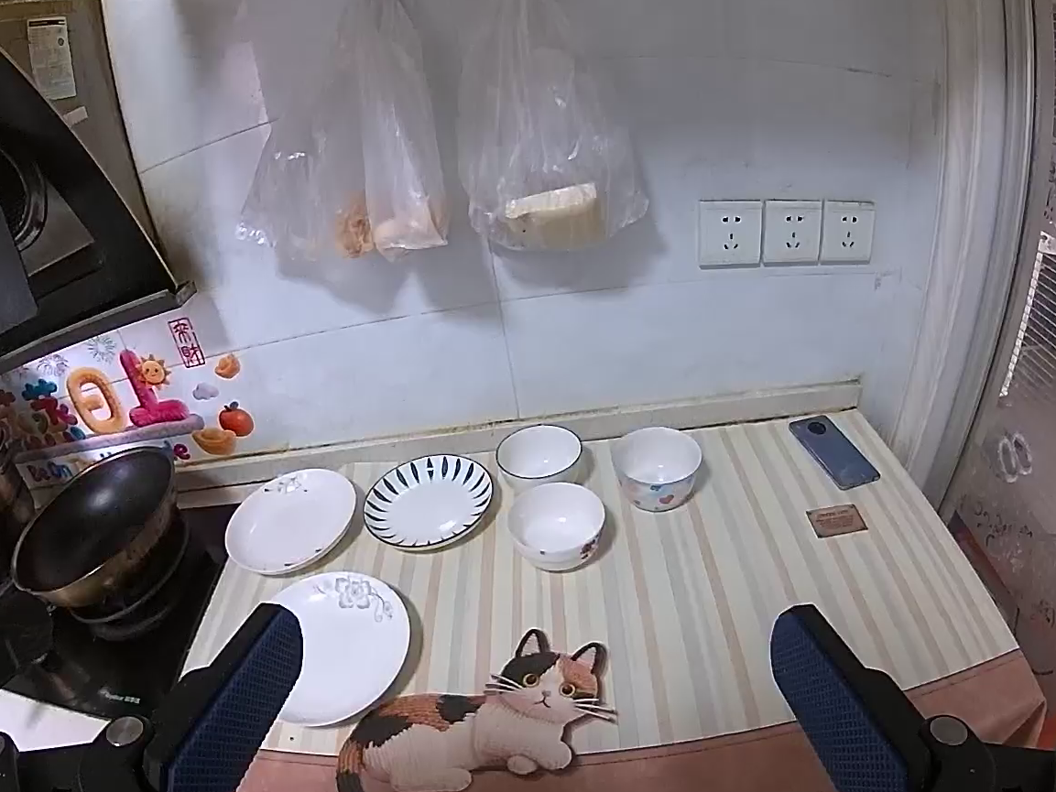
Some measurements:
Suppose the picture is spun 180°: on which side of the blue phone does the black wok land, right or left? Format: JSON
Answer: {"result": "right"}
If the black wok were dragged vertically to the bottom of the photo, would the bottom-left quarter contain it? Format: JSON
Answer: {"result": "yes"}
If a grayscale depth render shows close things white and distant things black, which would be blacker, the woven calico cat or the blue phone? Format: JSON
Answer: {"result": "the blue phone"}
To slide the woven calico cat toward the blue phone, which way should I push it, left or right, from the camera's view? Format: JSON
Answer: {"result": "right"}
